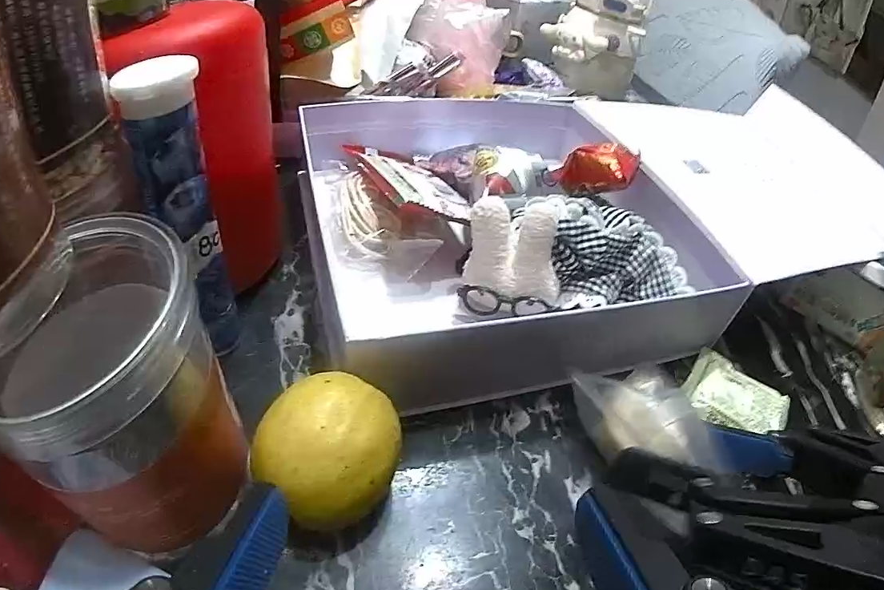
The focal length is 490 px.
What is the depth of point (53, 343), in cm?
10.3
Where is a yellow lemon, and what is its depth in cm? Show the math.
Position in the image: (328, 442)
Opposite edges: (279, 396), (380, 498)
Span in the image = sqrt((380 - 279)**2 + (498 - 396)**2) = 144 px
Real span ~ 5.1 cm
Distance from the camera = focal length * real span / span in the image = 490 * 5.1 / 144 = 17.4 cm
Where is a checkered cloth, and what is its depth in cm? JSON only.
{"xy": [608, 257], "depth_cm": 24.6}
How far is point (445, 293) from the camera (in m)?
0.275
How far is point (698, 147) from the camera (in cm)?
32.1
